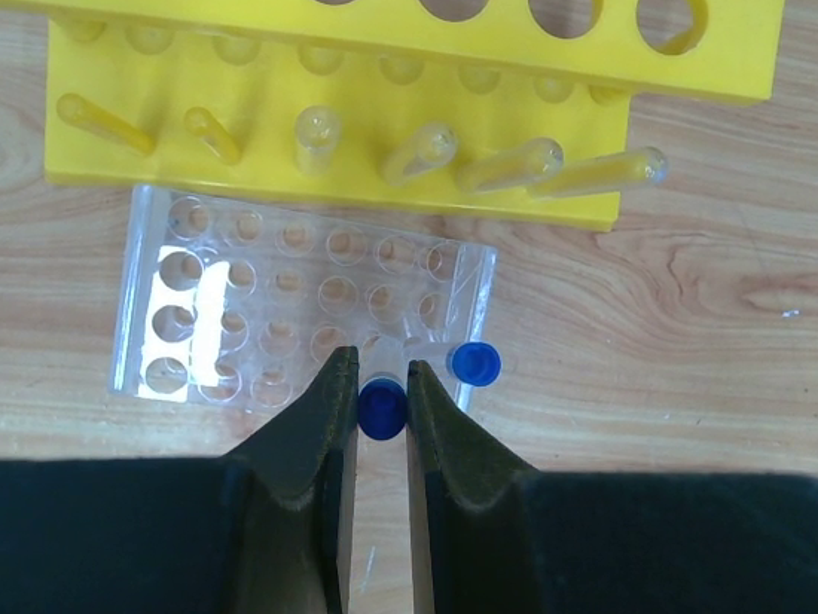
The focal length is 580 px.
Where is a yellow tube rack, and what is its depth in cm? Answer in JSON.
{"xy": [348, 78], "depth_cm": 22.6}
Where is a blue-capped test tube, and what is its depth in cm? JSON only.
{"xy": [382, 409], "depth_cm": 14.3}
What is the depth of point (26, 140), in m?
0.224
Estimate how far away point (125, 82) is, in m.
0.213
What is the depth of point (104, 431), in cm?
24.0
